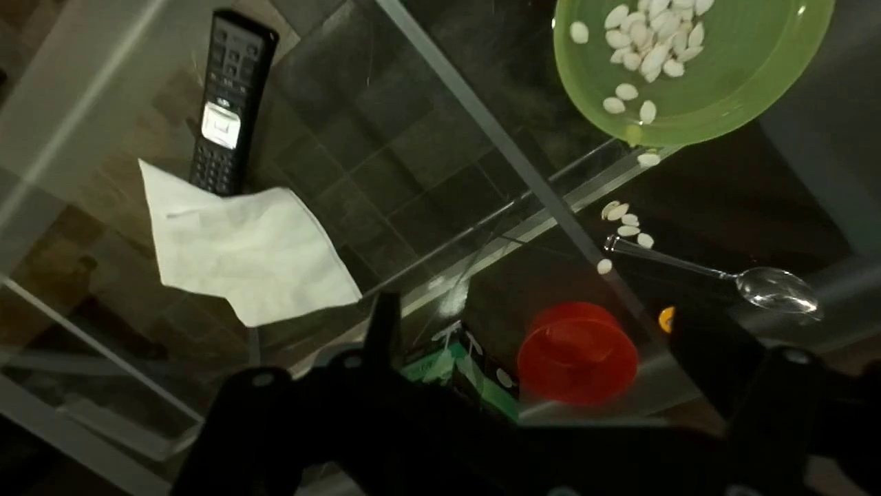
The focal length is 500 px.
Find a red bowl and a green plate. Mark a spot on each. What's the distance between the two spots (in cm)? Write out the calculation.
Red bowl: at (577, 354), depth ≈ 56.4 cm
Green plate: at (765, 62), depth ≈ 37.2 cm
Gap across the image ≈ 26.9 cm
Depth gap = 56.4 - 37.2 = 19.2 cm
Straight-line distance = √(gap across the image² + depth gap²) = √(26.9² + 19.2²) = 33.0 cm
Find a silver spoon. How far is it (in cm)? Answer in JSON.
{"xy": [687, 263], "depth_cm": 49.6}
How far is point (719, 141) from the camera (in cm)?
42.8
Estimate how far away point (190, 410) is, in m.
0.79
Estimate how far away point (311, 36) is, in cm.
44.5
